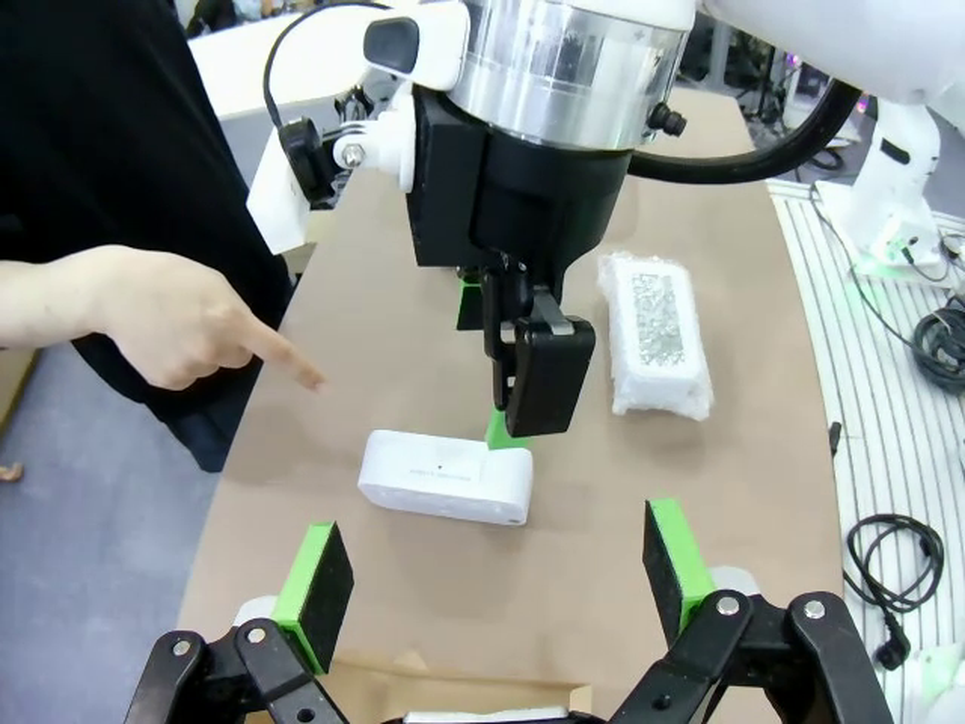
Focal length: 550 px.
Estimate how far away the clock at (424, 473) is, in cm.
43.0
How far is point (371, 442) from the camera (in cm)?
43.1
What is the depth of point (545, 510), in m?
0.462
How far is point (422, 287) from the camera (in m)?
0.611
